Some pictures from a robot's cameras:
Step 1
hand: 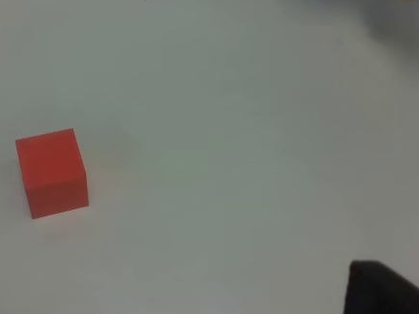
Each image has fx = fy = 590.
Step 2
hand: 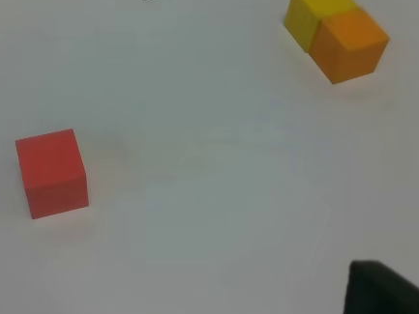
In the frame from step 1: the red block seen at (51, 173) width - 4.0 centimeters
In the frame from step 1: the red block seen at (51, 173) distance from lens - 37.9 centimeters
